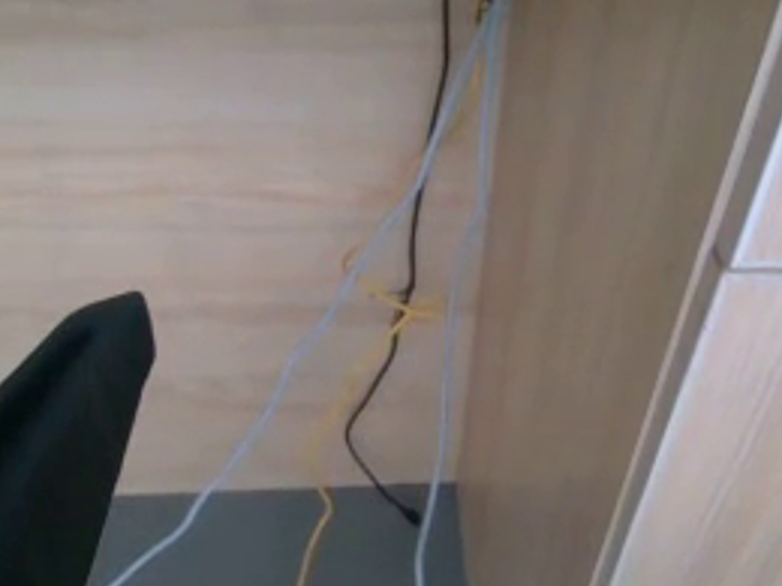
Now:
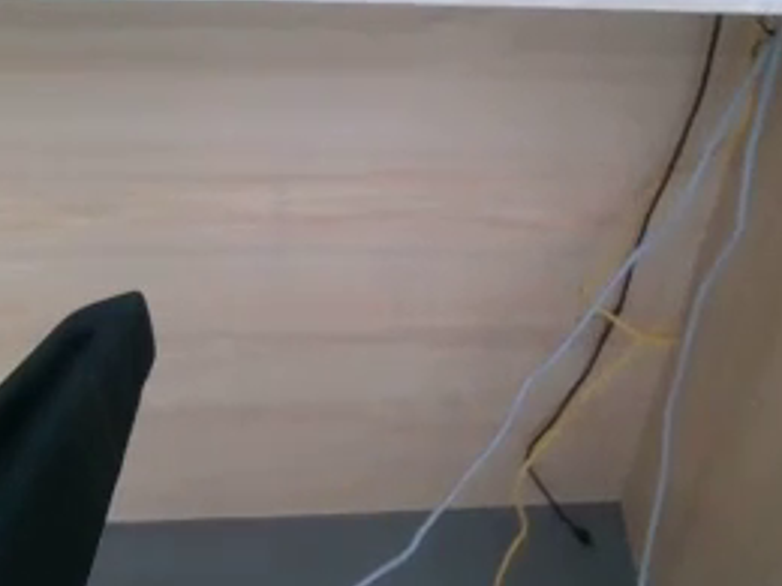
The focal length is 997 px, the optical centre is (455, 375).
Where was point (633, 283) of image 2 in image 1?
[417, 262]
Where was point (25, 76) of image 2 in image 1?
out of view
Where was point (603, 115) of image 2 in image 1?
[349, 88]
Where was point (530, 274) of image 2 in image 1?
[312, 251]
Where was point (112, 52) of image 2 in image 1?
out of view
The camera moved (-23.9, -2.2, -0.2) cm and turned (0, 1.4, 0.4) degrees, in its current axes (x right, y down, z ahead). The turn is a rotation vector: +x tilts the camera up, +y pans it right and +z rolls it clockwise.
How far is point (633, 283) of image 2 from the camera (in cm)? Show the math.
In image 1: (417, 262)
Lens distortion: small
Corrected for the turn = (417, 262) rotated by (0, -1.4, -0.4) degrees = (392, 262)
Parallax in x = 392 - 633 = -241 px
Pixels from centre = 392 - 455 = -63 px
Depth = (focal length * move right - pixels from centre * move ahead) / parallax = (997 * (-23.9) - (-63) * (-0.2)) / (-241) = (-23828.3 - 12.6) / (-241) = -23840.9 / (-241) = 98.9 cm
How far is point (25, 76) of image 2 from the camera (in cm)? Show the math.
In image 1: out of view, so can't triangulate
Depth by eye ≈ 77.0 cm
